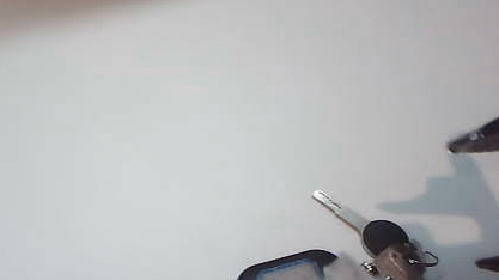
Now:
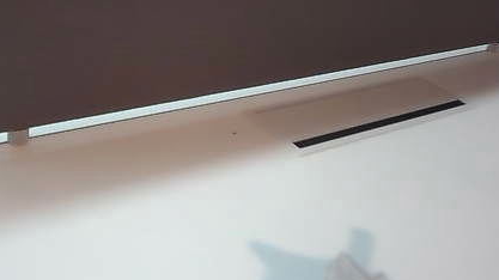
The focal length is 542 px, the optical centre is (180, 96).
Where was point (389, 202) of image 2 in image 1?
[443, 3]
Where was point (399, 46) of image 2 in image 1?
out of view
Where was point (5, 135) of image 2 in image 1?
out of view
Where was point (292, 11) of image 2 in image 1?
out of view
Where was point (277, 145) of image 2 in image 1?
out of view
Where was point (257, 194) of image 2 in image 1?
out of view
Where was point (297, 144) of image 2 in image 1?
out of view
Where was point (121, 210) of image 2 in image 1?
[148, 17]
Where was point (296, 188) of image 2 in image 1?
out of view
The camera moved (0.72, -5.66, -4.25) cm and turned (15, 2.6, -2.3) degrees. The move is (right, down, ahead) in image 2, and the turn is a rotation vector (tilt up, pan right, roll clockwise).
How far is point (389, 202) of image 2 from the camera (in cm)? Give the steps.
Same point in image 1: (443, 3)
Lens distortion: small
Without the rotation = (443, 3) rotated by (-15, -2.6, 2.3) degrees = (412, 156)
Disparity in y = 156 - 202 = -46 px
Pixels from centre = 156 - 96 = 60 px
Depth = (focal length * move down - pixels from centre * move ahead) / disparity = (542 * (-5.66) - 60 * (-4.25)) / (-46) = (-3067.72 - (-255)) / (-46) = -2812.72 / (-46) = 61.1 cm
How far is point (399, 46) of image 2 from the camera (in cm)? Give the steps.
Same point in image 1: out of view, so can't triangulate
Depth by eye ≈ 90.2 cm
